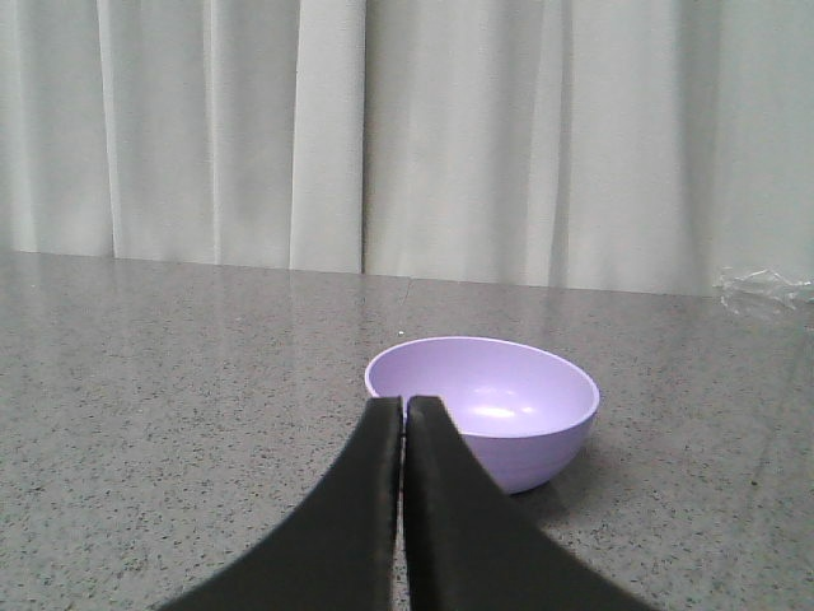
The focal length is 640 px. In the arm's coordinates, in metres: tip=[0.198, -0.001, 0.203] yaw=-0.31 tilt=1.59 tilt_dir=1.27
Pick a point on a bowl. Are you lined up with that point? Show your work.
Bowl: pixel (522, 404)
Spot straight below the gripper: below the picture
Gap right in the picture ≈ 0.078 m
Gap up in the picture ≈ 0.255 m
Picture right, in the arm's axes = (cos(yaw), sin(yaw)) = (cos(-0.31), sin(-0.31)) = (0.952, -0.305)
Picture up, in the arm's axes = (-sin(yaw), cos(yaw)) = (0.305, 0.952)
Move = gap right · picture right + gap up · picture up = 0.078 · (0.952, -0.305) + 0.255 · (0.305, 0.952) = (0.152, 0.219) m
Goal = tip + move = (0.198, -0.001) + (0.152, 0.219) = (0.350, 0.218) m
Distance to move = √(0.152² + 0.219²) = 0.267 m
Lined up (within 0.02 m)? 0.267 ≥ 0.02, so no
